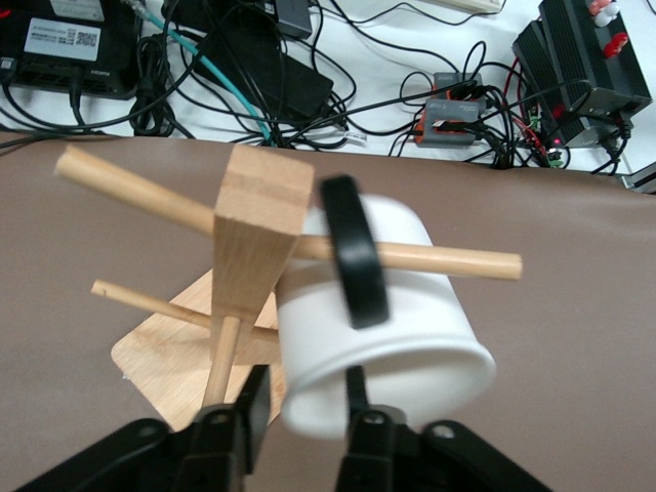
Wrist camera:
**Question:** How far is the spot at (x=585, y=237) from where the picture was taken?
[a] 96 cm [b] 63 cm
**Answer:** b

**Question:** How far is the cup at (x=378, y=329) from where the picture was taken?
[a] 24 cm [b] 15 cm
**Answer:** b

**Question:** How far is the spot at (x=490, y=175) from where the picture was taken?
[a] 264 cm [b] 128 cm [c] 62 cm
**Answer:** c

